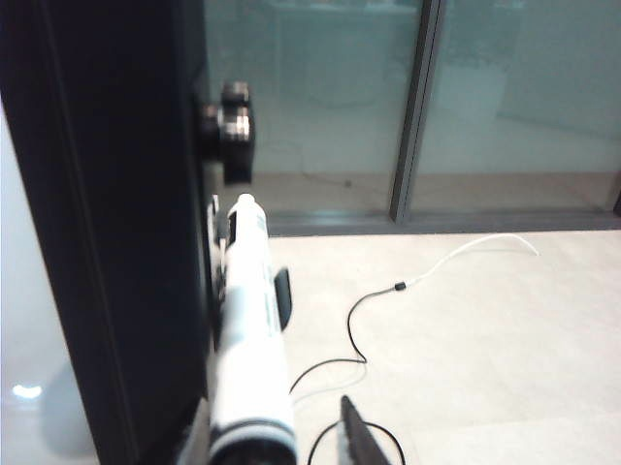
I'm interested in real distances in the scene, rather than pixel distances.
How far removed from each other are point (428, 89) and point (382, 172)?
0.370 metres

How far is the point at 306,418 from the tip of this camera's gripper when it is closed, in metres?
1.119

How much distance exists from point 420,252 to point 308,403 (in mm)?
899

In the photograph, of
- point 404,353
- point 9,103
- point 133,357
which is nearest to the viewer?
point 9,103

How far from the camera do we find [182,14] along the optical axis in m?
0.073

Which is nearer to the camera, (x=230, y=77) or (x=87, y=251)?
(x=87, y=251)

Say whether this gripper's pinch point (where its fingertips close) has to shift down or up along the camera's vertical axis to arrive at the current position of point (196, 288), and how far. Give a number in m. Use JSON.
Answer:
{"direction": "up", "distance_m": 0.025}

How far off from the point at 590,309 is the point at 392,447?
3.248ft

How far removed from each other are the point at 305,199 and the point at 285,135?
29.1 centimetres

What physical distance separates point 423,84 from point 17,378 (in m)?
1.542

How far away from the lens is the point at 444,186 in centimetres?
188.7

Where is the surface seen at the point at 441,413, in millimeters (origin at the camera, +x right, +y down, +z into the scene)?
(331, 479, 1165)

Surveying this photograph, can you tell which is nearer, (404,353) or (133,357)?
(133,357)

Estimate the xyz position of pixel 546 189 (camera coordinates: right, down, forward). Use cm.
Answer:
(102.0, -18.5, 195.9)

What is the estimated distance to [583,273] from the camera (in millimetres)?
1797

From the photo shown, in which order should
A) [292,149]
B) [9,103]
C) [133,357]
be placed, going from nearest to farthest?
1. [9,103]
2. [133,357]
3. [292,149]

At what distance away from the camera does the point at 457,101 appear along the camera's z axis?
1692 mm

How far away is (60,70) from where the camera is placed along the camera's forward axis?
7.3 cm

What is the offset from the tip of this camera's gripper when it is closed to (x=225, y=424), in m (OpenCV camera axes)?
(-0.009, 0.001, -0.009)

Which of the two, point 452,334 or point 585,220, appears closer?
point 452,334

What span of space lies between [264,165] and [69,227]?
5.511ft

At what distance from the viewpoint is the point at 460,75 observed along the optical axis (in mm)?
1640

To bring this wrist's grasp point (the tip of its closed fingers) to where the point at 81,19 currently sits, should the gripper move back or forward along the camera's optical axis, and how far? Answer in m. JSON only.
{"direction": "back", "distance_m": 0.027}

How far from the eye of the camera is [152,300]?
97 millimetres

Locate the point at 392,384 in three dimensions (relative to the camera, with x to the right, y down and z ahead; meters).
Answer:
(0.215, 0.430, 1.242)

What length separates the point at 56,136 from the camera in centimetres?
8.0

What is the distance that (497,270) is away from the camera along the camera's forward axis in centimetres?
177.7
